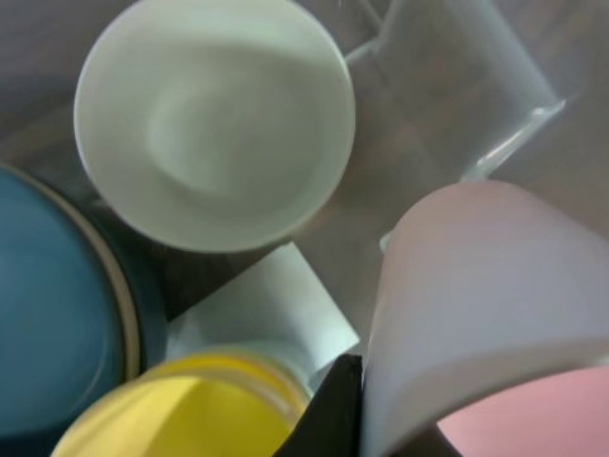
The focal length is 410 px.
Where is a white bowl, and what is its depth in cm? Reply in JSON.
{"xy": [216, 108], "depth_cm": 22.6}
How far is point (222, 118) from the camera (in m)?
0.227
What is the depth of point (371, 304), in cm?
23.9
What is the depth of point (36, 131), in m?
0.238
